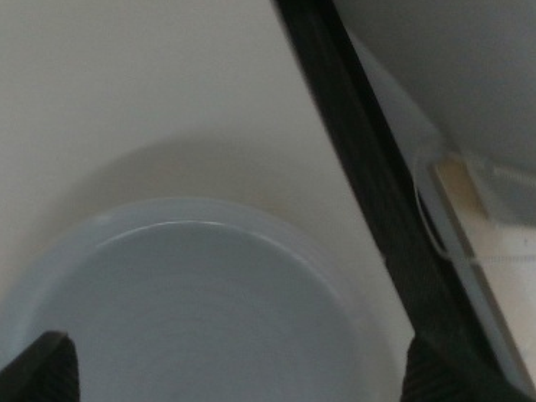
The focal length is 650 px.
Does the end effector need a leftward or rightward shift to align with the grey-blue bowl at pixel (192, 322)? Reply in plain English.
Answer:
Left, no doubt.
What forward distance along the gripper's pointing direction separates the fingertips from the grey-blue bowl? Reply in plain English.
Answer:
Approximately 15.6 centimeters.
